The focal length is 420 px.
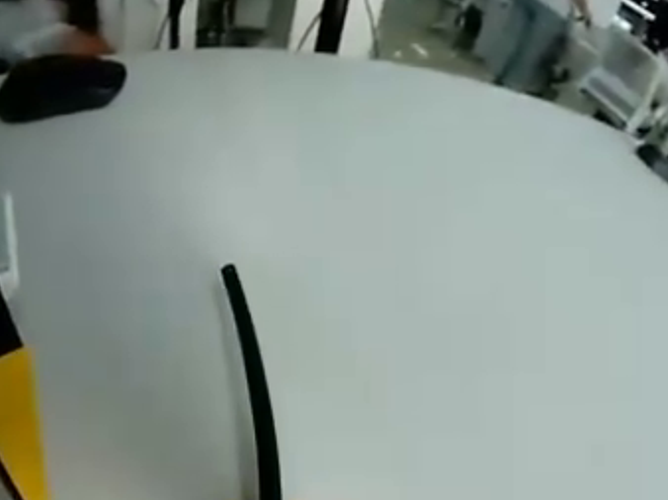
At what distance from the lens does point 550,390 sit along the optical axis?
0.582ft

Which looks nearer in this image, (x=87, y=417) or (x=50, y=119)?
(x=87, y=417)

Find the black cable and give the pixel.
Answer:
(251,388)

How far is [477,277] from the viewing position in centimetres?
21.6

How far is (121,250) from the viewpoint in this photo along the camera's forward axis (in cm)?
16.7

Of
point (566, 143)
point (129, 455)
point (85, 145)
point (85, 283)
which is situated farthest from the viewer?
point (566, 143)

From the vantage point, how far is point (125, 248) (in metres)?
0.17

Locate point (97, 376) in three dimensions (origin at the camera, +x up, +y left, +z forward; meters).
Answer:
(-0.044, 0.083, 0.126)

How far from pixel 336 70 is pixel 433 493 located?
1.159 ft

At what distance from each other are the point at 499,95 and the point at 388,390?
0.44 metres

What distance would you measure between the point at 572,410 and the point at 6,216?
243 mm

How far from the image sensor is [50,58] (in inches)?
9.08

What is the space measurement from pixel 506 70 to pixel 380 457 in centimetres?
351.9

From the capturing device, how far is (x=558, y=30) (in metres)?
2.55

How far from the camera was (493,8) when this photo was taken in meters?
3.22

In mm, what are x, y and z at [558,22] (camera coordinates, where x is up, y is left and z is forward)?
(1746, -1766, 2501)

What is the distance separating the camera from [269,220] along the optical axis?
0.20m

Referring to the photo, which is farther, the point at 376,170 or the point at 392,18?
the point at 392,18
